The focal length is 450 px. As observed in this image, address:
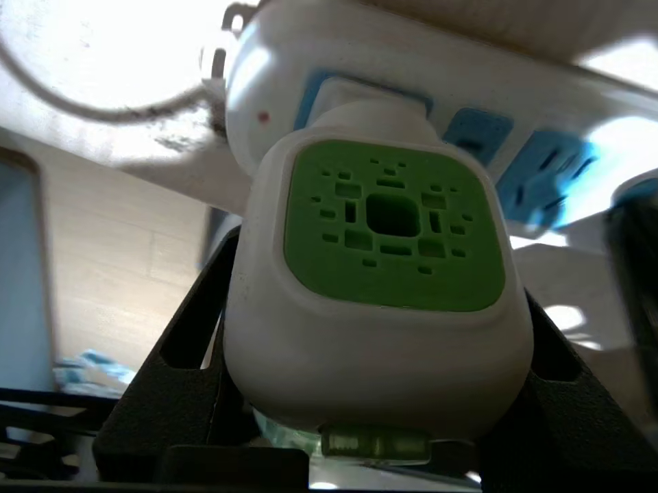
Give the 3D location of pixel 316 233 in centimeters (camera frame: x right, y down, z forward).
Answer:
(-0.2, -0.2, 7.7)

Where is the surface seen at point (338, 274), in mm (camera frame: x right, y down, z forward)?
(2, 5, 73)

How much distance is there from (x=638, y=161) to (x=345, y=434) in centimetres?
14.7

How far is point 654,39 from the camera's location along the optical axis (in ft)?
0.47

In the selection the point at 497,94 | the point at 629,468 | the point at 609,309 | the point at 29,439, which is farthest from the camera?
the point at 29,439

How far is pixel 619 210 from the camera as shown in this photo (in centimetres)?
16.7

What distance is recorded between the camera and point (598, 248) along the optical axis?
18.4 centimetres

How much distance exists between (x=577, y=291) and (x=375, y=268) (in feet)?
0.64

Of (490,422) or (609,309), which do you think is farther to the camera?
(609,309)

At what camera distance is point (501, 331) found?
74mm

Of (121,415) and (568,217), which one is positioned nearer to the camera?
(121,415)

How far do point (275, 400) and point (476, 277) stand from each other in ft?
0.13

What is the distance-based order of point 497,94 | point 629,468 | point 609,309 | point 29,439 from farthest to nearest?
point 29,439, point 609,309, point 497,94, point 629,468

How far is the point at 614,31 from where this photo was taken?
144 millimetres

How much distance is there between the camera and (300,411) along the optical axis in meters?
0.07

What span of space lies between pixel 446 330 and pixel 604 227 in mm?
138

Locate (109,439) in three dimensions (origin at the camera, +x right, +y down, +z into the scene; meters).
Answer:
(-0.035, 0.031, 0.069)

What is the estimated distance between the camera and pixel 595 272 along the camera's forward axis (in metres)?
0.21

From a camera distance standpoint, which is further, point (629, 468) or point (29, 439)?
point (29, 439)

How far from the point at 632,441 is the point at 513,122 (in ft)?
0.35

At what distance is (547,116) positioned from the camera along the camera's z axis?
0.15 m

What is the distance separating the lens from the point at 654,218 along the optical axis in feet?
0.53

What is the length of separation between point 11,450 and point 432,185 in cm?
41.8
